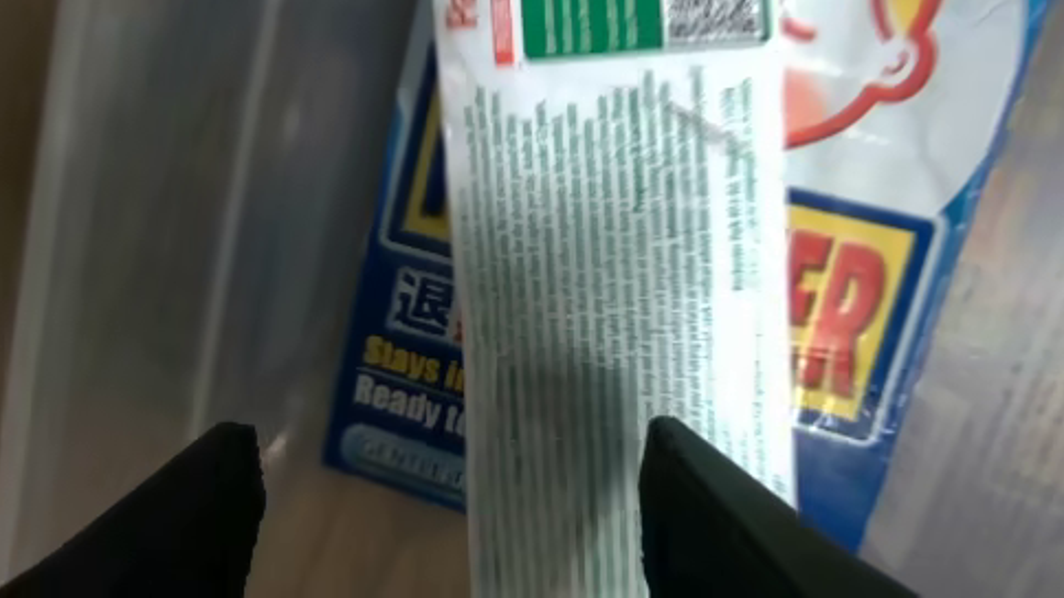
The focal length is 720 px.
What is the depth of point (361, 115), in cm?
17.4
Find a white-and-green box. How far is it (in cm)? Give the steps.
Position in the image: (605, 247)
Edge pixels: (449, 205), (783, 196)
Span in the image = √((783 - 449)² + (205 - 196)²) = 334 px
True span ≈ 4.7 cm
Distance = focal length · true span / span in the image = 720 · 4.7 / 334 = 10.1 cm
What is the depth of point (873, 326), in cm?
12.2
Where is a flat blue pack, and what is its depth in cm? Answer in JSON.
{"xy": [867, 335], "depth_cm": 12.2}
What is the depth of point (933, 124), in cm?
11.8
